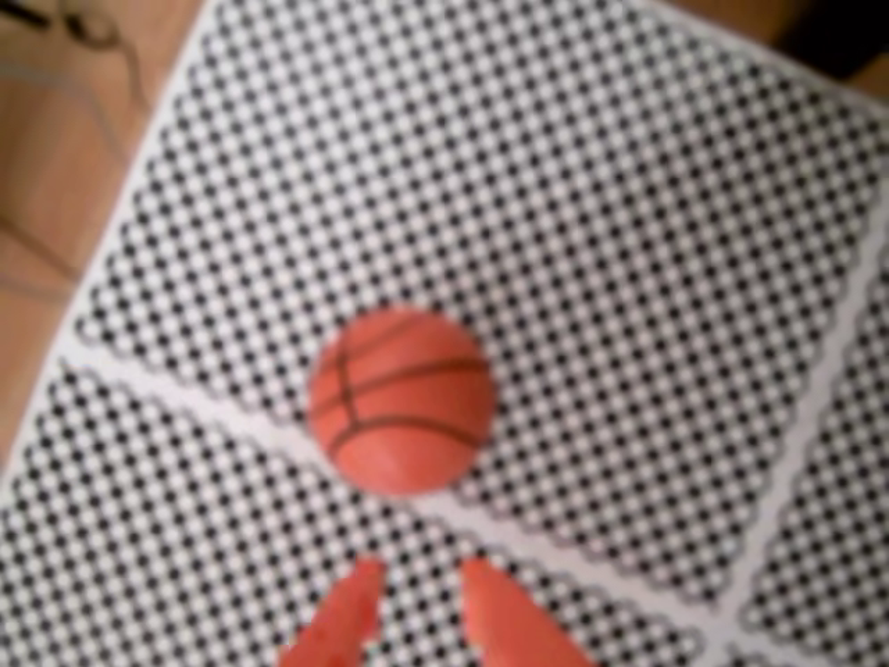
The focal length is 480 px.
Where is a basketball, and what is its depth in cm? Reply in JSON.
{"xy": [402, 402], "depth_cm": 12.4}
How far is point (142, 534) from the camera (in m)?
0.18
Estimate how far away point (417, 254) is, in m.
0.18
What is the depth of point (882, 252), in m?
0.19
